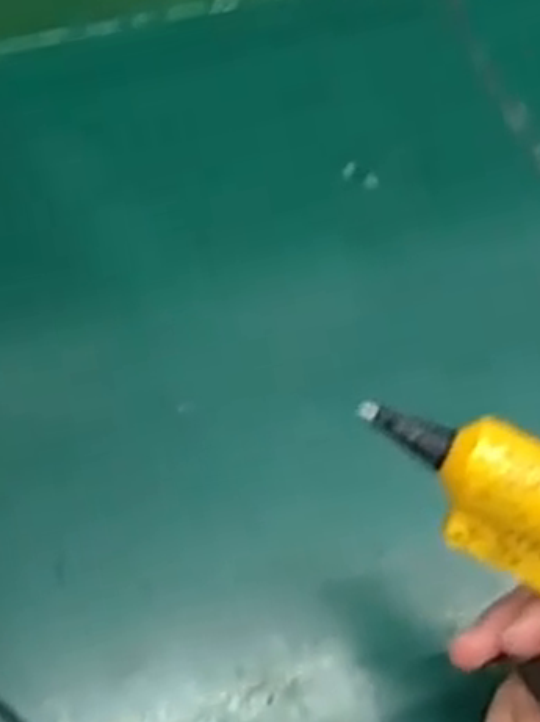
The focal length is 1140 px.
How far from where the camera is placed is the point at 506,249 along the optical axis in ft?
1.788

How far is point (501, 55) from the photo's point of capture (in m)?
0.590

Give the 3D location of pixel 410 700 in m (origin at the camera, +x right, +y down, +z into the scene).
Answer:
(0.052, 0.127, 0.442)

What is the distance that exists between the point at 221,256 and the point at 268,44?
0.430ft

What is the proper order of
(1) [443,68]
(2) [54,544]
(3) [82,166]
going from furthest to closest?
1. (1) [443,68]
2. (3) [82,166]
3. (2) [54,544]

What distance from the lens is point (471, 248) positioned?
21.45 inches

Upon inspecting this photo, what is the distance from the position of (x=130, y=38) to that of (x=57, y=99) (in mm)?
60

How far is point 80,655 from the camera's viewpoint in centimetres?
43.6

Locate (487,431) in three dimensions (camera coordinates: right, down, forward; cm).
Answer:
(6.7, 2.1, 36.1)

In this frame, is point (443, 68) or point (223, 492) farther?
point (443, 68)

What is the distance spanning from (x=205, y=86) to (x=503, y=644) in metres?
0.308

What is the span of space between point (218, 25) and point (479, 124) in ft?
0.470

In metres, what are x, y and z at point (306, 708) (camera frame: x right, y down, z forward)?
(0.013, 0.129, 0.435)

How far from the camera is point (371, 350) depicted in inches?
20.36

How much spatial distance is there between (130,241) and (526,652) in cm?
24.9

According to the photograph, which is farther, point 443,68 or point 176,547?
point 443,68

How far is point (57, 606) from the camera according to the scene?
1.453 feet

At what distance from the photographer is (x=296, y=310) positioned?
521mm

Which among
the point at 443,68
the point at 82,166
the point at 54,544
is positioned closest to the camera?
the point at 54,544

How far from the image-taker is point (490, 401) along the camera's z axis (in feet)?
1.673

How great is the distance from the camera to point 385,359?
515mm

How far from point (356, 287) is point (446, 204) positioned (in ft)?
0.212

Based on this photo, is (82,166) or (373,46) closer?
(82,166)
